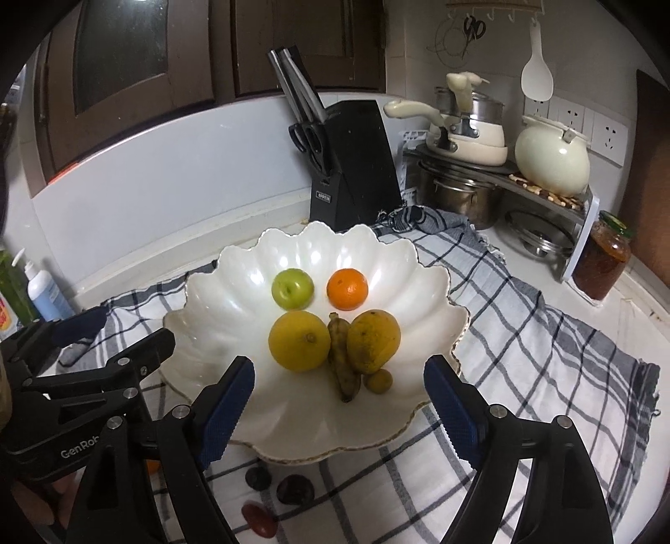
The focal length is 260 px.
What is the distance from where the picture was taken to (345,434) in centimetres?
17.9

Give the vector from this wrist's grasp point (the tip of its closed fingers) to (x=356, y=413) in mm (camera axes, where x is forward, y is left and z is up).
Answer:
(71, -13, -69)

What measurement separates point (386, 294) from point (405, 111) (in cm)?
26.8

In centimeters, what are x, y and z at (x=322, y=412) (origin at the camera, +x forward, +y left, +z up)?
(20.6, 1.4, -10.8)

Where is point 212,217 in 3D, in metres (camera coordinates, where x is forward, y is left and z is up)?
(0.407, 0.223, 0.125)

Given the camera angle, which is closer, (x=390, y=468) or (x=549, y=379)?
(x=390, y=468)

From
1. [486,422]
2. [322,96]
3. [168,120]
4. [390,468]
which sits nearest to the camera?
[486,422]

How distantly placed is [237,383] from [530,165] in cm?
50.7

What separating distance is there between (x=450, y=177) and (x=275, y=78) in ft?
1.274

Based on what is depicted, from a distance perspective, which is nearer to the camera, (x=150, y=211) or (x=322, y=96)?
(x=150, y=211)

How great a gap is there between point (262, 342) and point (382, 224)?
292 millimetres

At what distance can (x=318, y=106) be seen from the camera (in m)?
0.286

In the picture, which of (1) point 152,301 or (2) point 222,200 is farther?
(2) point 222,200

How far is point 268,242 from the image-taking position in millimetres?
325

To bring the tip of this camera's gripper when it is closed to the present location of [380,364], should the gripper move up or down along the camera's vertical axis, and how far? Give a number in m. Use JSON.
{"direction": "down", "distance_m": 0.028}

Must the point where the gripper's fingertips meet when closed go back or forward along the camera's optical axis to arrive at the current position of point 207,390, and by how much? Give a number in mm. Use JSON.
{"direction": "back", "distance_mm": 48}

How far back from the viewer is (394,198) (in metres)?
0.458

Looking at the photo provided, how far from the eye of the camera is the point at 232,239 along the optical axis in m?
0.435

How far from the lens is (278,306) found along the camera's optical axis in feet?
1.004

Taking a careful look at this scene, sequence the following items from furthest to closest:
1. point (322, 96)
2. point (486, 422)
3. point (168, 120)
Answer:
1. point (322, 96)
2. point (168, 120)
3. point (486, 422)

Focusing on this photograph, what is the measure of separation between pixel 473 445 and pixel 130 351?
154mm

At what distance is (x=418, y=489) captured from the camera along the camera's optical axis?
6.05 inches

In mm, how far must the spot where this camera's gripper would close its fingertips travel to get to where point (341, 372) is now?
87

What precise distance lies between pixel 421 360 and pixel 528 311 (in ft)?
0.620

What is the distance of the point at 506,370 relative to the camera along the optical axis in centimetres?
22.9

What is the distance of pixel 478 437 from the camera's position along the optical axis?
0.061 metres

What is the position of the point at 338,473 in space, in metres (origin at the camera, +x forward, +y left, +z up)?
(0.170, 0.001, -0.151)
